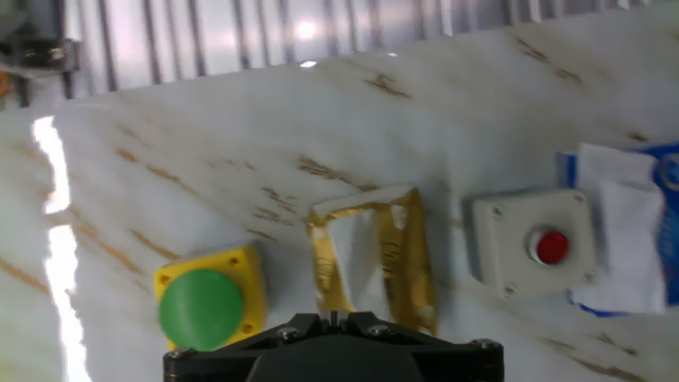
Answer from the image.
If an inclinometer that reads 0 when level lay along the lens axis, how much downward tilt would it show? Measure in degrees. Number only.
89

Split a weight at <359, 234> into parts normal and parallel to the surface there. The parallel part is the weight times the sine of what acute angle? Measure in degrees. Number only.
44

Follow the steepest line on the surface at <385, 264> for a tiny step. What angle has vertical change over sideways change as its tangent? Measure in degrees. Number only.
17

